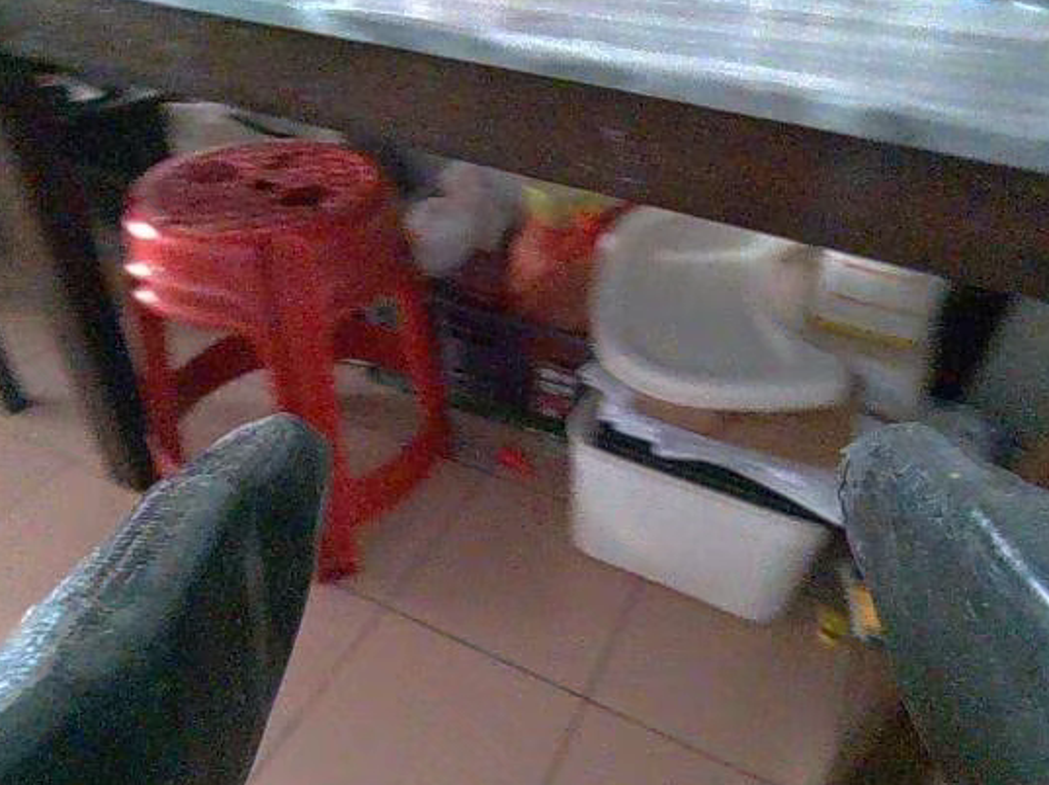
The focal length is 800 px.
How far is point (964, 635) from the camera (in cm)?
7.4
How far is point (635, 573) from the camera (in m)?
1.057
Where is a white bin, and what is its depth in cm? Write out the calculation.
Pixel: (737, 553)
Edge pixels: (572, 463), (794, 591)
Apparent span = √((794 - 572)² + (591 - 463)²) = 256 px
Real span ≈ 30.7 cm
Depth = focal length · real span / apparent span = 800 · 30.7 / 256 = 95.9 cm
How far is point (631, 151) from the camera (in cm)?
49.4
